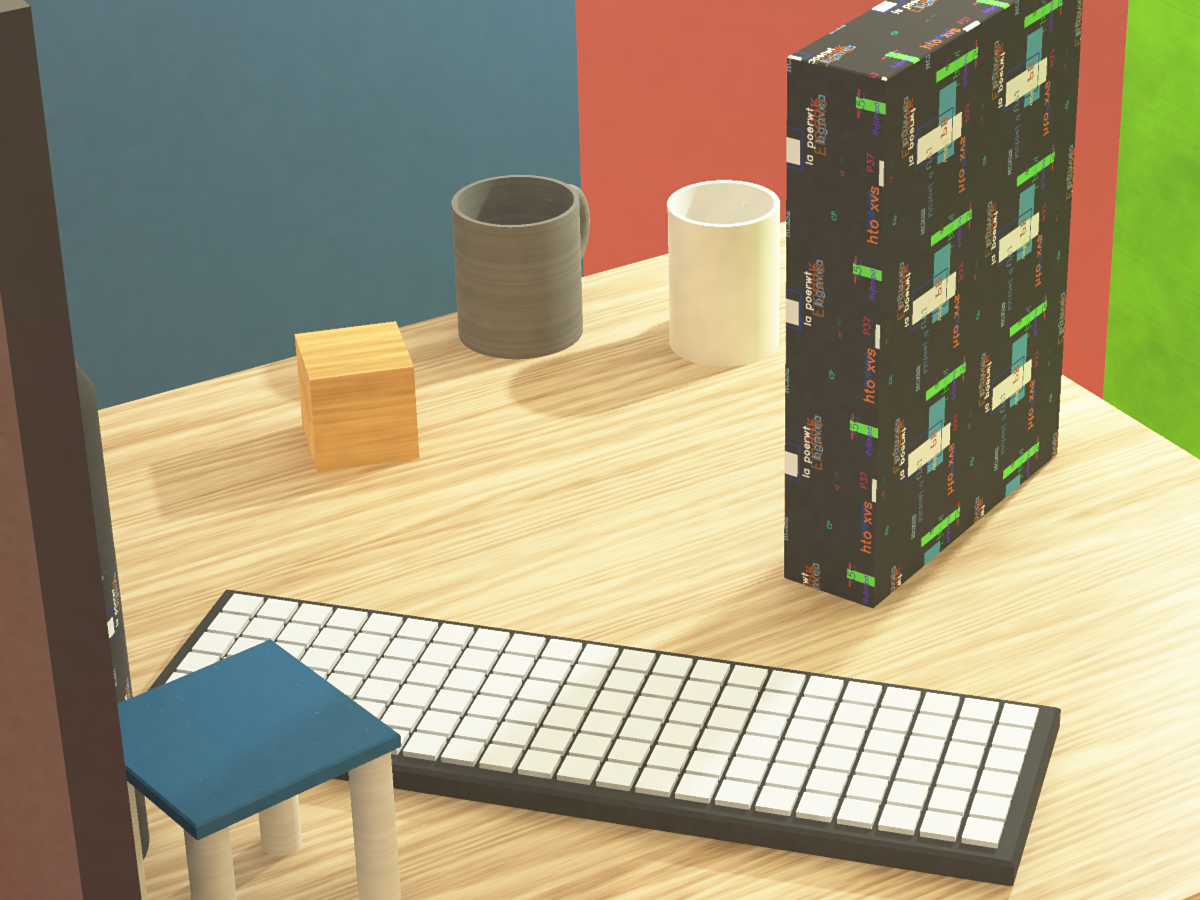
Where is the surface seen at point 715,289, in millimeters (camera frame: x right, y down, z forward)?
(68, -95, 1742)

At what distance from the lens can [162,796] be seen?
121.8 cm

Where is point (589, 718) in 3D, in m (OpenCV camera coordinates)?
(-0.005, 0.128, 1.413)

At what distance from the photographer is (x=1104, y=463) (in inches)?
65.04

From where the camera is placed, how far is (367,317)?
2201 mm

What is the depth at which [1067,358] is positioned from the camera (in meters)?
3.544

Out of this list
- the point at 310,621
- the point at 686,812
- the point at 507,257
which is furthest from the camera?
the point at 507,257

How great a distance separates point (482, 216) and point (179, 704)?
599 millimetres

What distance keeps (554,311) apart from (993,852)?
0.564m

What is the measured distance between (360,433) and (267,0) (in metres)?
0.502

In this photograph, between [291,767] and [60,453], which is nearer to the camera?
[60,453]

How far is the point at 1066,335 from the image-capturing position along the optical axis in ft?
11.803

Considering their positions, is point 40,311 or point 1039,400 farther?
point 1039,400

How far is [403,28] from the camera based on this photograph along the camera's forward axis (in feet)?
6.939

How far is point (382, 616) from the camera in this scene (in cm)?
149.8

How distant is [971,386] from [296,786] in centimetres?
48.5

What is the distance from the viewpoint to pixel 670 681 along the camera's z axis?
143.9 cm
